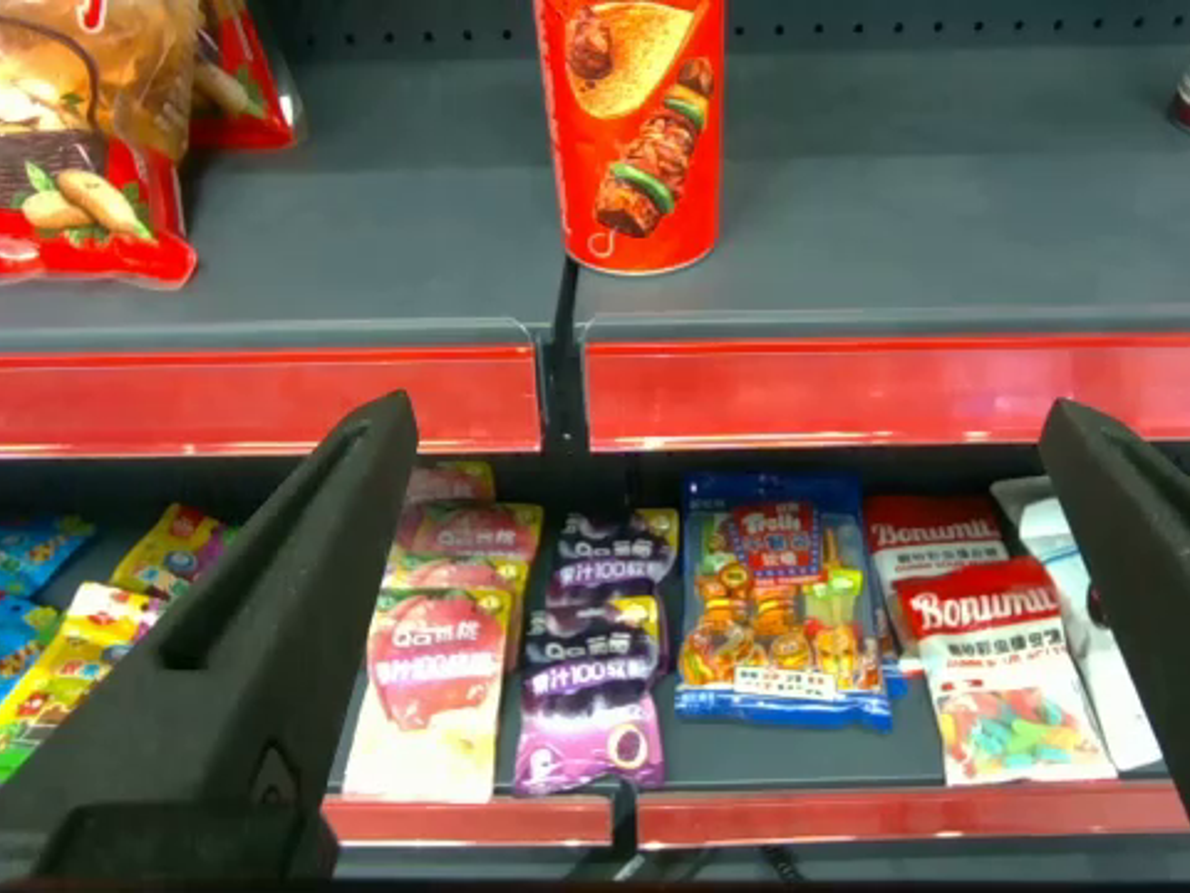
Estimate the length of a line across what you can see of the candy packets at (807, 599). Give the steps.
True size ≈ 15.6 cm
Opposite edges: (687, 594), (880, 603)
Apparent size = √((880 - 687)² + (603 - 594)²) = 193 px
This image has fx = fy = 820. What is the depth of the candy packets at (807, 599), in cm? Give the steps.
Depth = focal length × true size / apparent size = 820 × 15.6 / 193 = 66.3 cm
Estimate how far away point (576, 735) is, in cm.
59.8
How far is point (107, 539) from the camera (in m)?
0.76
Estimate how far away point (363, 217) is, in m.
0.36
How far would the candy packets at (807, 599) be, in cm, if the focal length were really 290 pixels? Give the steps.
Depth = focal length × true size / apparent size = 290 × 15.6 / 193 = 23.4 cm
